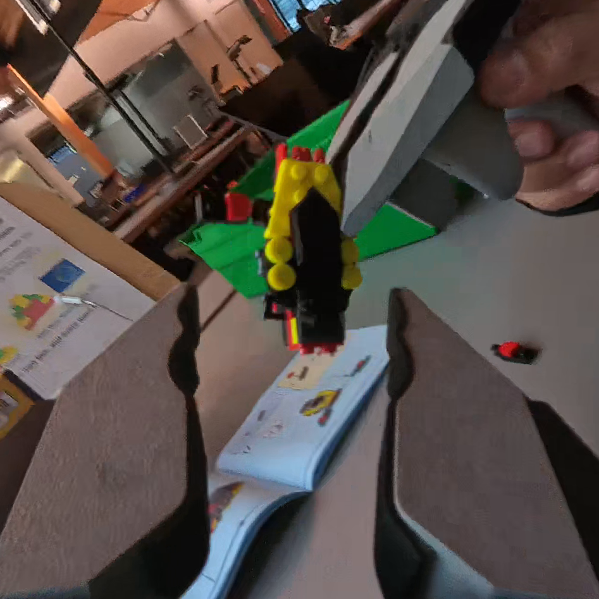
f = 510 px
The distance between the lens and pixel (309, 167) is 162 mm.
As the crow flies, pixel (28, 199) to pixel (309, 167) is 415 mm.
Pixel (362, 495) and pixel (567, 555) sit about 189 mm from each other.
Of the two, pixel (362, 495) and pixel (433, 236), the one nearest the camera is pixel (362, 495).
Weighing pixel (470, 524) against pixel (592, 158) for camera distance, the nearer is pixel (470, 524).
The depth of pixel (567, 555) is 64 mm.
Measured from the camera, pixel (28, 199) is 483 mm away.
